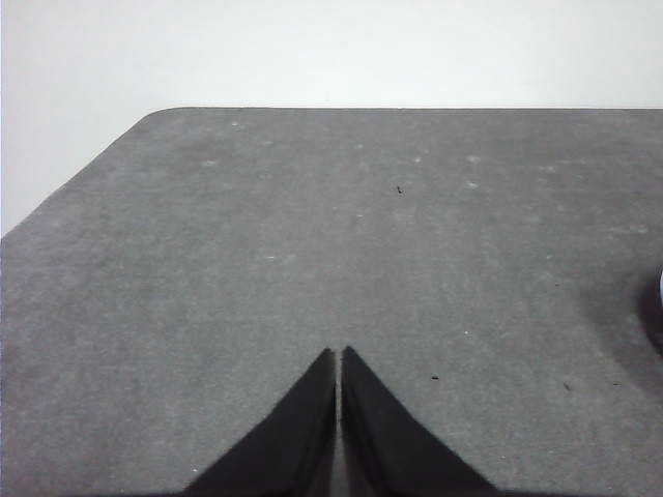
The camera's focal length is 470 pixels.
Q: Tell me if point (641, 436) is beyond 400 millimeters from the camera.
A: nope
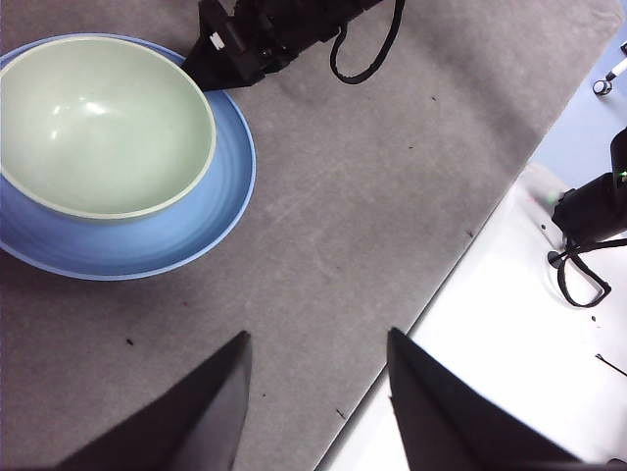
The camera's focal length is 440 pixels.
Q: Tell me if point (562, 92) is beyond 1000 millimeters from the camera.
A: nope
